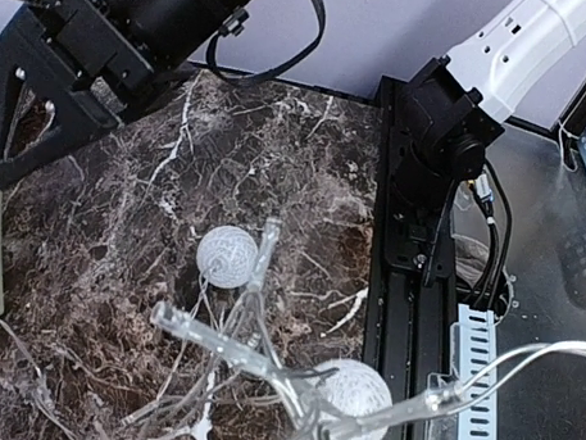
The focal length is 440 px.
Q: If I'm looking through this camera, how far away is the spot at pixel x=53, y=281 in cm?
A: Around 33.8 cm
Q: If I'm looking through this camera, how far away is the spot at pixel x=5, y=69 in cm?
A: Around 15.3 cm
Q: If I'm looking through this camera, how far away is the spot at pixel x=400, y=218 in cm?
A: Around 42.2 cm
Q: If I'm looking through this camera, how far away is the spot at pixel x=466, y=184 in cm?
A: Around 47.4 cm
Q: If I'm looking through this camera, how far away is the spot at pixel x=505, y=14 in cm?
A: Around 29.9 cm
Q: If I'm looking through this camera, how far away is the spot at pixel x=396, y=95 in cm?
A: Around 56.3 cm
Q: Where along the depth axis is the spot at pixel x=50, y=71, counting from the camera in cm?
A: Around 15.4 cm
Q: How long would a straight line from the spot at pixel x=5, y=69 to the spot at pixel x=466, y=184 be in cm?
A: Around 45.3 cm
